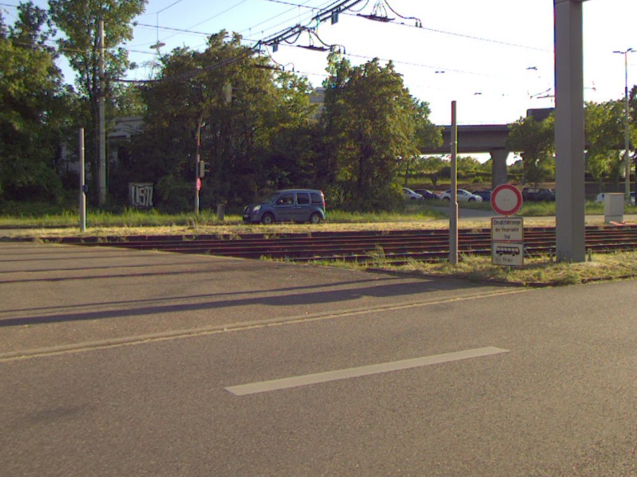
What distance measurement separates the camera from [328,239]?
19.3m

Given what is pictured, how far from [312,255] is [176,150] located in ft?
91.0

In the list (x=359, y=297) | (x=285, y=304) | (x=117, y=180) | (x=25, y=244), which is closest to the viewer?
(x=285, y=304)

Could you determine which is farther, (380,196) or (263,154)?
(380,196)

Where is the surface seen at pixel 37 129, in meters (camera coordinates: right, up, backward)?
(-15.73, 5.83, -35.41)

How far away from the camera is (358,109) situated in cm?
4877

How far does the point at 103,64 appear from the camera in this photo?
40782mm

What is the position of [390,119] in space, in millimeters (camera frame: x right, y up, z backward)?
(5303, 8506, -47780)

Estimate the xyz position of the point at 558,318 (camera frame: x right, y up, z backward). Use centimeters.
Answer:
(294, -94, -821)

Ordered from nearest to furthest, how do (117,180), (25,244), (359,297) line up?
(359,297) → (25,244) → (117,180)

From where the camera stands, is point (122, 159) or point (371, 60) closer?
point (122, 159)

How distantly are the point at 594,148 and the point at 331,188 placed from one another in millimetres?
50077

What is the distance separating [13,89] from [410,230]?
2129cm

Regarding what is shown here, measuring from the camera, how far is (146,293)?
9476mm

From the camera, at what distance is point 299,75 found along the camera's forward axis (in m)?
56.3

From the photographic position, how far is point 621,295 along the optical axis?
33.9 feet

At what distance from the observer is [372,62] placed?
154 feet

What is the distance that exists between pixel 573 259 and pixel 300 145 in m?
31.4

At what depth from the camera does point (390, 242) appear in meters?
18.6

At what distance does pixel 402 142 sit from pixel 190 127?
15.9 m

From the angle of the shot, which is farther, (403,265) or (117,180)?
(117,180)

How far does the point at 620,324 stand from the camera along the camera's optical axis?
309 inches

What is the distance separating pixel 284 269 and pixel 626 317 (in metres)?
5.83
